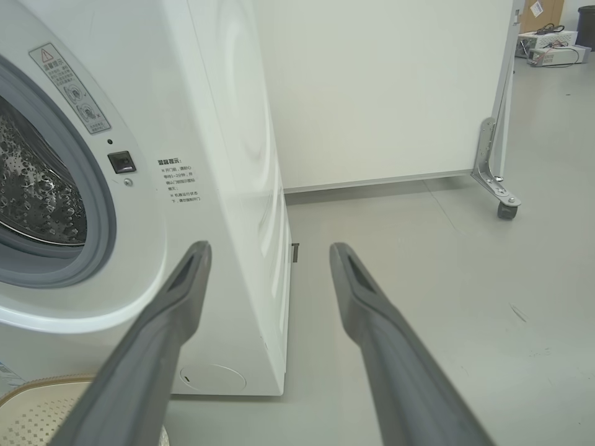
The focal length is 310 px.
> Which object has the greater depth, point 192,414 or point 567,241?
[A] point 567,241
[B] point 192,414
[A]
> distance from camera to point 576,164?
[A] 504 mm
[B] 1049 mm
[B]
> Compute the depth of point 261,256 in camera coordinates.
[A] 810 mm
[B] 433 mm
[B]
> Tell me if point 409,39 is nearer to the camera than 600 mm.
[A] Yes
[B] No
[B]
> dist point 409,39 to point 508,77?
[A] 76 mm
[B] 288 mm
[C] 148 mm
[B]
